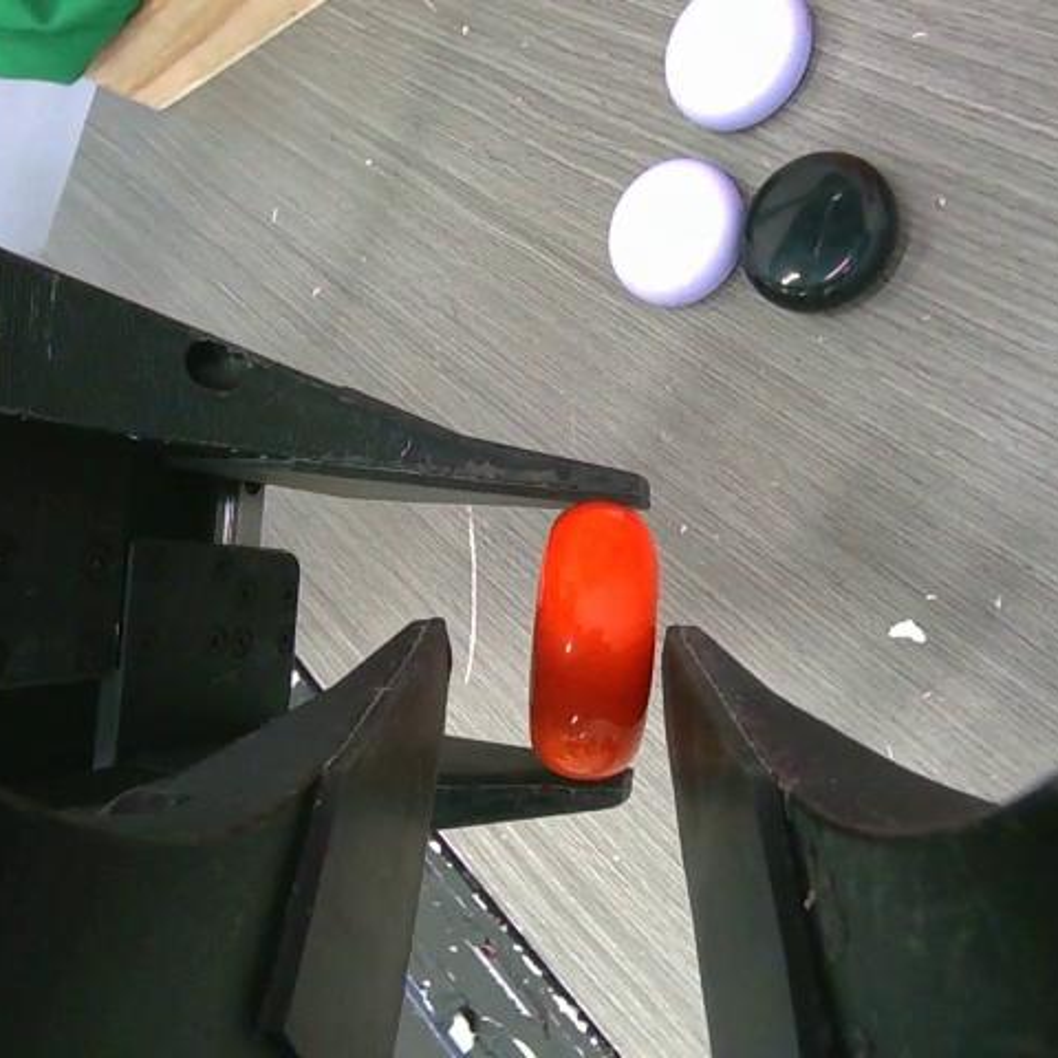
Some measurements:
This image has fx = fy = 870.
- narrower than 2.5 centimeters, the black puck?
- no
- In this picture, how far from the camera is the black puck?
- 26.0 centimeters
